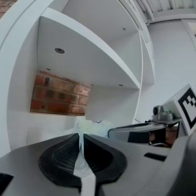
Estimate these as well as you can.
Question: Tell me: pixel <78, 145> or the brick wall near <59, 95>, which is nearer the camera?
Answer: pixel <78, 145>

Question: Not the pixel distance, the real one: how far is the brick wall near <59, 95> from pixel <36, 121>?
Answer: 175 mm

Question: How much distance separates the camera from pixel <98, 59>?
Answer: 99 mm

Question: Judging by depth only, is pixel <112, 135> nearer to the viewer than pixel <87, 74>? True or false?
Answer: true

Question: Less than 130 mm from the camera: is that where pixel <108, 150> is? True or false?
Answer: true

